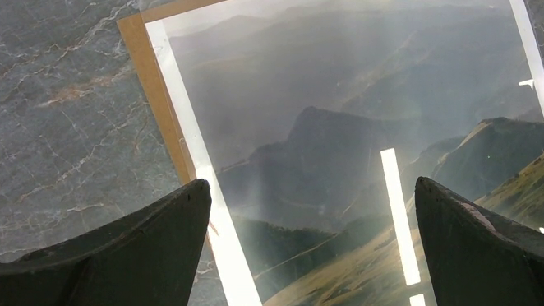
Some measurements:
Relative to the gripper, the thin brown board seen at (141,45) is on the left.
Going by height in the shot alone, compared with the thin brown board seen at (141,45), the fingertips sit lower.
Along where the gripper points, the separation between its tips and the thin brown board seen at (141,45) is 0.139 metres.
